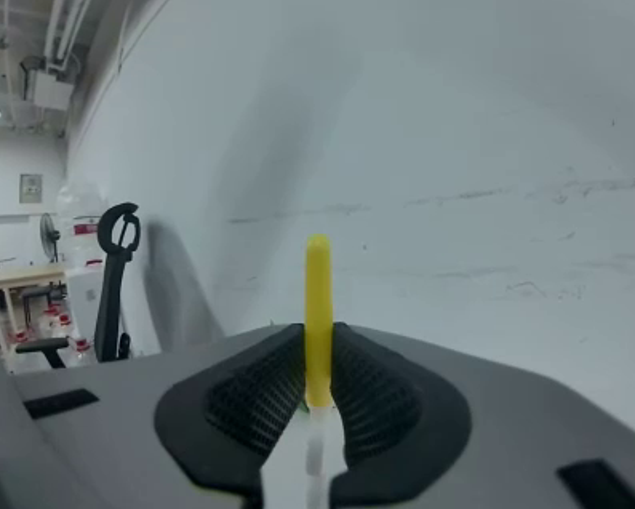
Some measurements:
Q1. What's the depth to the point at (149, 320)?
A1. It's roughly 100.8 cm from the lens.

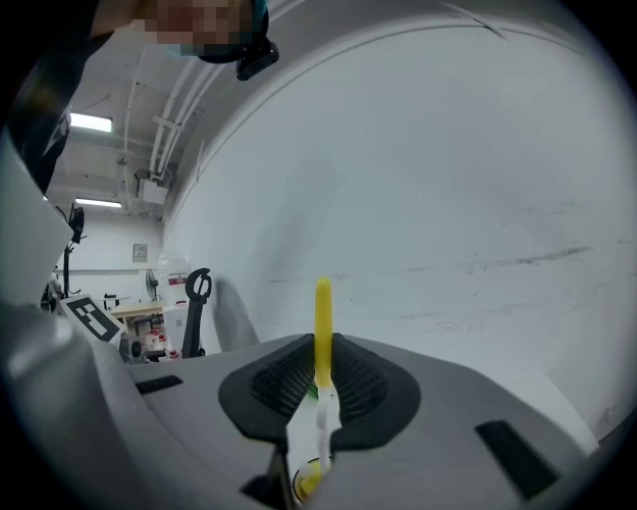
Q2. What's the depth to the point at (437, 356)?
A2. It's roughly 27.0 cm from the lens.

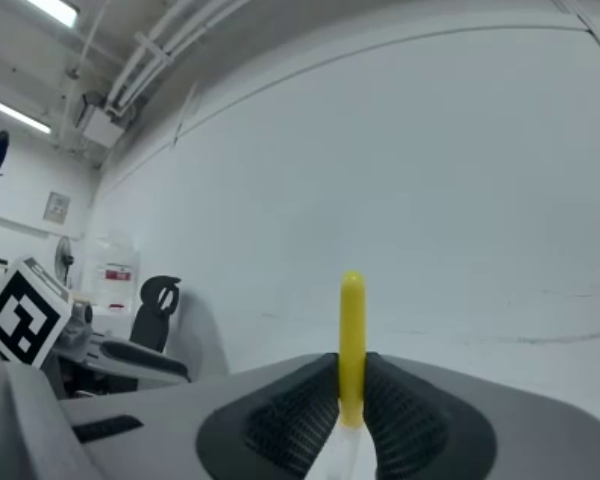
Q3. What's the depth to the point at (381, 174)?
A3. It's roughly 64.1 cm from the lens.

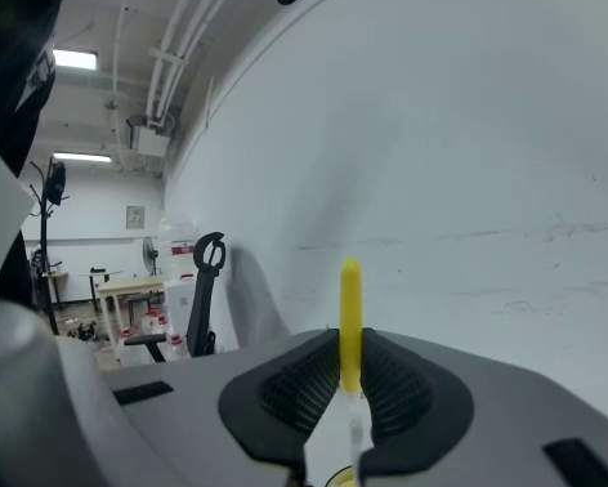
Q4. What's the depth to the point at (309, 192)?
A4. It's roughly 57.2 cm from the lens.

